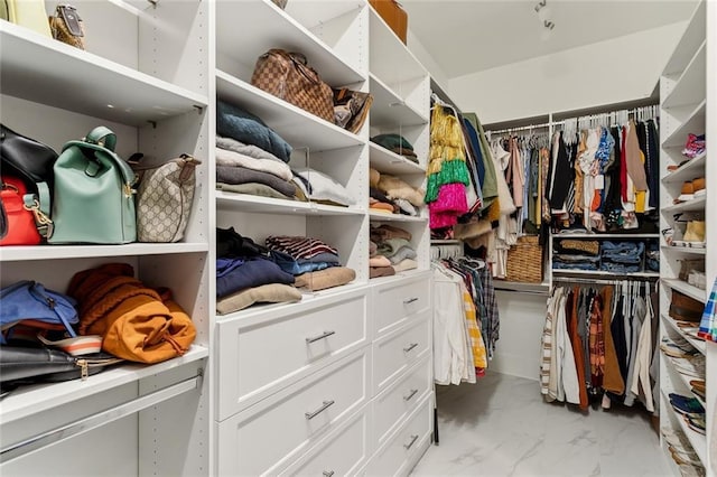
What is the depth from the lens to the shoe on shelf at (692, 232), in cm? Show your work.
Edge pixels: (694, 220), (694, 244)
Real span across the line of sight ≈ 11.2 cm
Span in the image = 244 - 220 = 24 px
Focal length ≈ 350 px
Distance from the camera = focal length * real span / span in the image = 350 * 11.2 / 24 = 163.3 cm
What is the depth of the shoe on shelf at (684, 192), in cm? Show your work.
Edge pixels: (689, 181), (679, 203)
Real span across the line of sight ≈ 12.1 cm
Span in the image = sqrt((689 - 679)^2 + (203 - 181)^2) = 24 px
Distance from the camera = focal length * real span / span in the image = 350 * 12.1 / 24 = 176.5 cm
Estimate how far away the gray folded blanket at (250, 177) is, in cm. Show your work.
Edge pixels: (216, 172), (296, 188)
Real span across the line of sight ≈ 23.6 cm
Span in the image = sqrt((296 - 216)^2 + (188 - 172)^2) = 82 px
Distance from the camera = focal length * real span / span in the image = 350 * 23.6 / 82 = 100.7 cm
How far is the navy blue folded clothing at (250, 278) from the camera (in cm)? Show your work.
Edge pixels: (216, 292), (293, 276)
Real span across the line of sight ≈ 22.6 cm
Span in the image = sqrt((293 - 216)^2 + (292 - 276)^2) = 79 px
Distance from the camera = focal length * real span / span in the image = 350 * 22.6 / 79 = 100.1 cm
